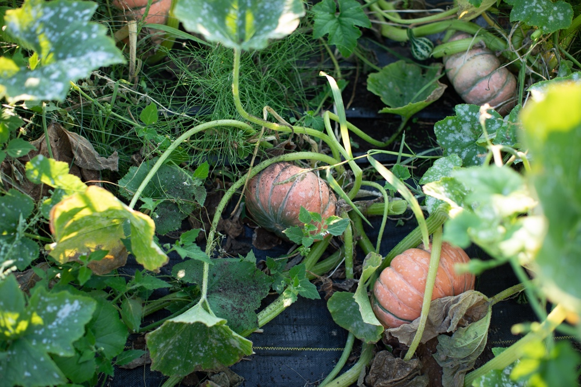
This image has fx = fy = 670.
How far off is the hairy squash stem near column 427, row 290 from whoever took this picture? 113.7 cm
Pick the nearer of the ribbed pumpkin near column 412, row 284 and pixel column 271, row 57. the ribbed pumpkin near column 412, row 284
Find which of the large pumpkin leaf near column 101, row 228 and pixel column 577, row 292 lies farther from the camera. the large pumpkin leaf near column 101, row 228
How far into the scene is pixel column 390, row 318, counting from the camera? 119.6 cm
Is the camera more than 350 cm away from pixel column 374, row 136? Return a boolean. false
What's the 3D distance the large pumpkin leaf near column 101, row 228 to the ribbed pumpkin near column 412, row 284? 54.0 cm
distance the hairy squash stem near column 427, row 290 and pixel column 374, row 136 48.9 cm
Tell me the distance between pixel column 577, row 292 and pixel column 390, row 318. 47.8 cm
